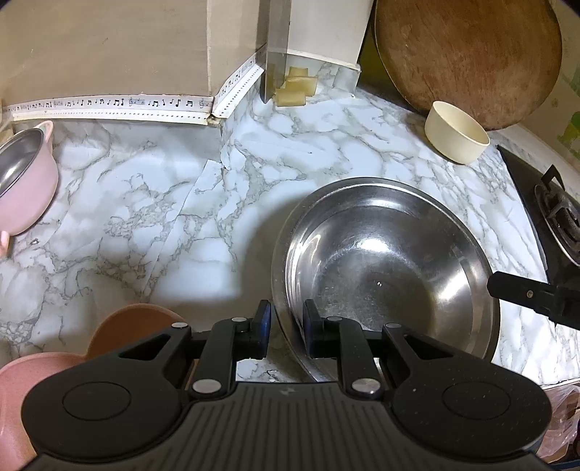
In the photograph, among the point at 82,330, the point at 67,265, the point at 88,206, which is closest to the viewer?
the point at 82,330

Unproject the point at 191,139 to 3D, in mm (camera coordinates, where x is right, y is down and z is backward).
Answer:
(-99, -105, -255)

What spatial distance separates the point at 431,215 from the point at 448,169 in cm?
20.2

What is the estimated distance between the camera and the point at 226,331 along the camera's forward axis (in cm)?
9.1

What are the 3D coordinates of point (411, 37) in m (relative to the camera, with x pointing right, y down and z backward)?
(0.191, -0.313, -0.295)

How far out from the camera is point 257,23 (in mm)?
263

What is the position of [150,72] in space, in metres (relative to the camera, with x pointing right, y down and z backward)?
(-0.134, -0.165, -0.203)

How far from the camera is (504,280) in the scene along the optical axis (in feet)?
0.494

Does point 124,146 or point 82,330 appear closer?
point 82,330

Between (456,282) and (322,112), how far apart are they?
0.979 feet

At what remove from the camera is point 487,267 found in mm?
171

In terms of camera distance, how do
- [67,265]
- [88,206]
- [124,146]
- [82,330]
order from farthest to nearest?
[124,146] → [88,206] → [67,265] → [82,330]

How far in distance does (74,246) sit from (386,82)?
54.1 centimetres

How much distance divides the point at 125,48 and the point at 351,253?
0.288m

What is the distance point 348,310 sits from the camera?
0.187 m

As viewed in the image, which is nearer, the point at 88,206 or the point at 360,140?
the point at 88,206

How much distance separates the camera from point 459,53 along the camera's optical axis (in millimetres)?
290

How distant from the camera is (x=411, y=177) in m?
0.314

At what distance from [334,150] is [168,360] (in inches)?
11.98

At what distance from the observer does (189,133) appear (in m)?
0.247

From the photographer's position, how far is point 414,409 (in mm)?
47

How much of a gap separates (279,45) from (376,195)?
28.3 cm

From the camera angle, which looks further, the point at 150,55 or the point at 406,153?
the point at 406,153
